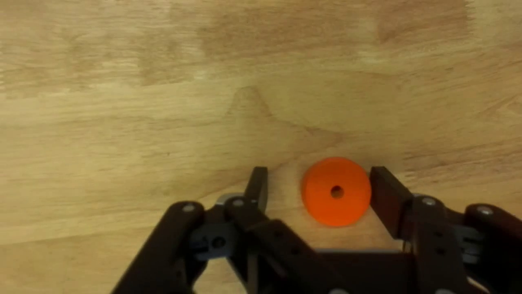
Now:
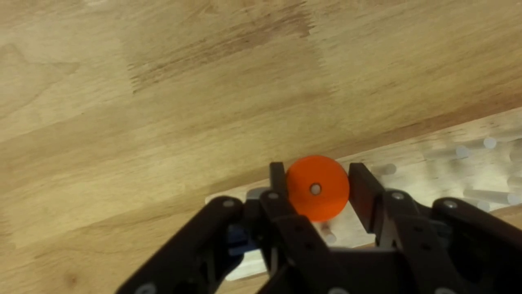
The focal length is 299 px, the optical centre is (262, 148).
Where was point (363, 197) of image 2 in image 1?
on the gripper
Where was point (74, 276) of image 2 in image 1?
out of view
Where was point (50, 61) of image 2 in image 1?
[304, 124]
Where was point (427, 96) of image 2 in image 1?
out of view
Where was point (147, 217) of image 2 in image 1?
out of view
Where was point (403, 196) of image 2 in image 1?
on the gripper
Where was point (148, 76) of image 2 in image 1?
[426, 173]
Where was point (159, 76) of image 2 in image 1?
[440, 176]
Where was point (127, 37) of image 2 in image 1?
[407, 116]
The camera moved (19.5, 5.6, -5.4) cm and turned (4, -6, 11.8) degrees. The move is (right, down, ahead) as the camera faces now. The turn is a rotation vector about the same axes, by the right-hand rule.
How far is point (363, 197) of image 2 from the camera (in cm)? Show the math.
In image 1: it moves with the camera, so can't triangulate
Depth ≈ 14.5 cm
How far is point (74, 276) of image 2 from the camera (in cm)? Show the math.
In image 1: out of view, so can't triangulate
Depth ≈ 20.3 cm
